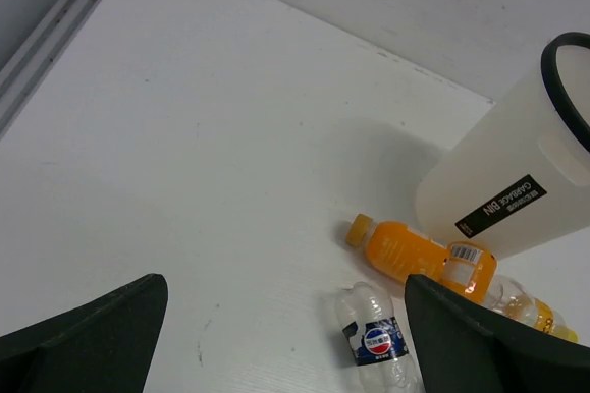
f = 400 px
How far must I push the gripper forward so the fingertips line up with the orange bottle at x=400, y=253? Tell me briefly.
Roughly 191 mm.
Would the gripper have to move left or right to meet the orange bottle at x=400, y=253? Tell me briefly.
The orange bottle at x=400, y=253? right.
